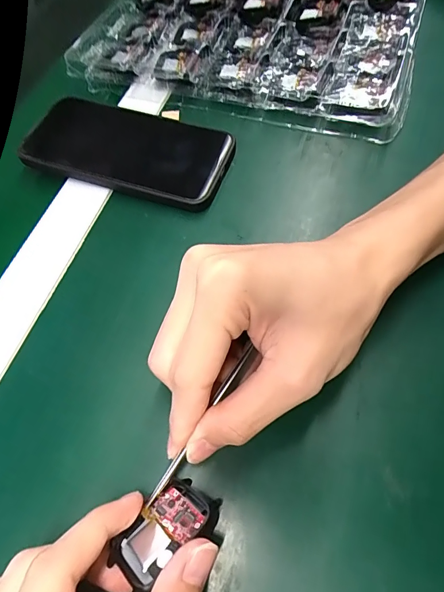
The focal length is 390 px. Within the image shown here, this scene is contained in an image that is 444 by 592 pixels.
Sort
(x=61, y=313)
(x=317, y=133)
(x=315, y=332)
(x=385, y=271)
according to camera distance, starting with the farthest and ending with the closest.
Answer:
1. (x=317, y=133)
2. (x=61, y=313)
3. (x=385, y=271)
4. (x=315, y=332)

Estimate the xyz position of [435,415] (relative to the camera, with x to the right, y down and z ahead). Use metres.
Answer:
(0.116, 0.065, 0.209)

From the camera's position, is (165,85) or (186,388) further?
(165,85)

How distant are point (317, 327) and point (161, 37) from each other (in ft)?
1.109

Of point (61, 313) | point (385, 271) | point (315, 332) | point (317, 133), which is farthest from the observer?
point (317, 133)

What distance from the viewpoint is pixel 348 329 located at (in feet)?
0.574

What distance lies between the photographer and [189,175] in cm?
28.3

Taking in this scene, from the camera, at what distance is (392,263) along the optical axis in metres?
0.193

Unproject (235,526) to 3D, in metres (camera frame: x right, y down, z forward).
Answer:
(0.007, 0.114, 0.191)

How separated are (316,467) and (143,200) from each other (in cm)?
21.4

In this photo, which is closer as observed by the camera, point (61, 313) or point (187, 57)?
point (61, 313)

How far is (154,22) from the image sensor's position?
0.384 meters

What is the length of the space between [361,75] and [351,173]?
0.315 feet

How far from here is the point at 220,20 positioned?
365mm

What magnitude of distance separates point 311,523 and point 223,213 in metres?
0.199

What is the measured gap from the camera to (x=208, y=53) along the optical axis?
34.3 centimetres

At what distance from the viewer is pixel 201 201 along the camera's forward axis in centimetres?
27.7

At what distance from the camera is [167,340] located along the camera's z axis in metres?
0.182

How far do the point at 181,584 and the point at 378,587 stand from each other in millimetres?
94

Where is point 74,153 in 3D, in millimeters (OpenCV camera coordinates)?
(-115, -112, 301)

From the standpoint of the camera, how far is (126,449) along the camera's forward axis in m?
0.213

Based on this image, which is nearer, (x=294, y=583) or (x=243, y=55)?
(x=294, y=583)
